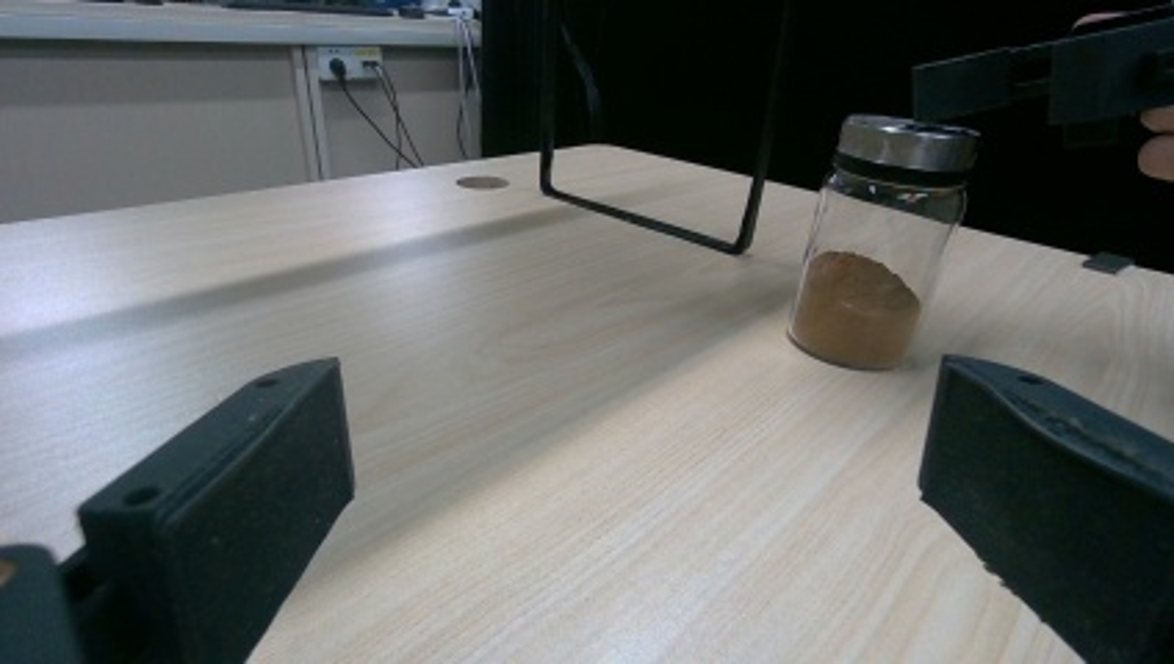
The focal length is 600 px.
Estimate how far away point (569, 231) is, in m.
0.448
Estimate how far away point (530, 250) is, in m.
0.403
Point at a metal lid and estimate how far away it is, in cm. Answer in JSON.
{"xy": [890, 142], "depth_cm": 24.2}
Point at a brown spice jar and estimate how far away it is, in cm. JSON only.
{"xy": [856, 308], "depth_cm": 27.3}
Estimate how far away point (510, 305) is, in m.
0.325
